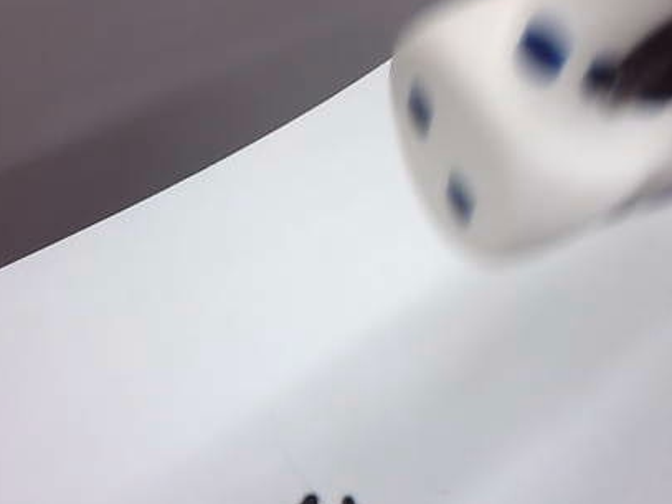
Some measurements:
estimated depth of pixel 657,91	214 mm.
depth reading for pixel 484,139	213 mm.
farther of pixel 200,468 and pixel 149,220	Pixel 149,220.
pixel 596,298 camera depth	469 mm.
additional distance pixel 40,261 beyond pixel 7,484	86 mm.
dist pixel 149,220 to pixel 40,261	66 mm.
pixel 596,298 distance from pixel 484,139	290 mm.
